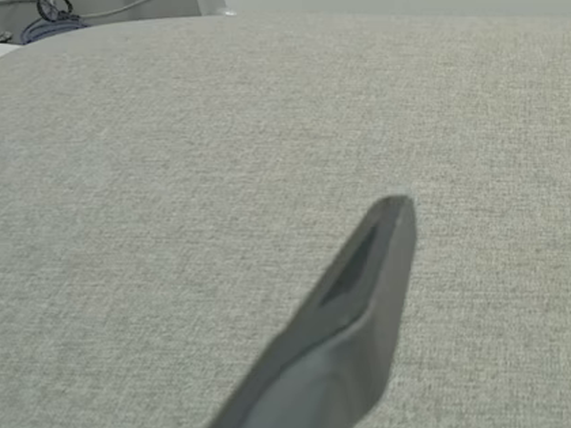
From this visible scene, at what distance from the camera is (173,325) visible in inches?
9.42

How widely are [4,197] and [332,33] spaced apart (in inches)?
7.24

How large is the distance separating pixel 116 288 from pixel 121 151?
8.8cm

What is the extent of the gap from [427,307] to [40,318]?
129mm

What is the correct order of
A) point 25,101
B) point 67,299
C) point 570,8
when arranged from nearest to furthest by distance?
1. point 67,299
2. point 25,101
3. point 570,8

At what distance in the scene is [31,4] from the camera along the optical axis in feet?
4.81

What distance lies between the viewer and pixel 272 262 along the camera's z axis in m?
0.25

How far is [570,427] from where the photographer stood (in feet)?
0.57

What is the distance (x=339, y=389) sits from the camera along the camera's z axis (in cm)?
7.8

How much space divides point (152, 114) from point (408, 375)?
201mm

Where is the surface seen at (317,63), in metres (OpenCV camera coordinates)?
(0.016, -0.081, 0.364)

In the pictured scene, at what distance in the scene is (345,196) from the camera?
266mm

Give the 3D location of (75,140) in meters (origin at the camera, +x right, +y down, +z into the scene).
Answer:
(-0.091, -0.034, 0.346)

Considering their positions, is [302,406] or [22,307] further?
[22,307]

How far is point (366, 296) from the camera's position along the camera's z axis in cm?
8.4

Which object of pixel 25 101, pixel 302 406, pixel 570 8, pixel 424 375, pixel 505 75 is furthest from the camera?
pixel 570 8

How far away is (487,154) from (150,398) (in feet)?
0.49

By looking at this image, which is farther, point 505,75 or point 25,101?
point 25,101

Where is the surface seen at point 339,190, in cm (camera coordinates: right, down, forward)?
(2.1, -0.9, 27.0)

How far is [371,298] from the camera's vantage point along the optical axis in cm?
8.4

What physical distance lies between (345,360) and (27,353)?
18.9 centimetres

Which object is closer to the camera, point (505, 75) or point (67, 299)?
point (67, 299)

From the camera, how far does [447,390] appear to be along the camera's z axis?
19.3cm
